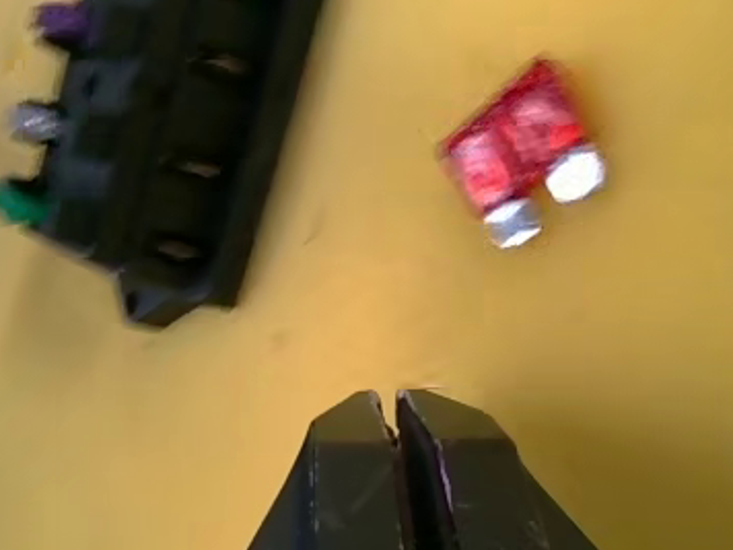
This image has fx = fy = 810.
Pixel (313,33) appears at a camera distance of 15.0 cm.
Relative to the camera, pixel (692,186) sits at a depth of 9.5 cm.
The estimated depth of pixel (342,163) from the camera is 13.8 cm.
Relative to the camera, the red fuse at (521,161) sits at a depth of 10.7 cm.
As far as I can tell, pixel (398,149) is 12.9 cm from the camera.
The estimated depth of pixel (472,225) from the camera is 11.5 cm.
In the real scene, pixel (342,163) and the red fuse at (521,161) are separated by 3.9 cm, point to point.
The range from the camera to pixel (188,172) is 14.4 cm.
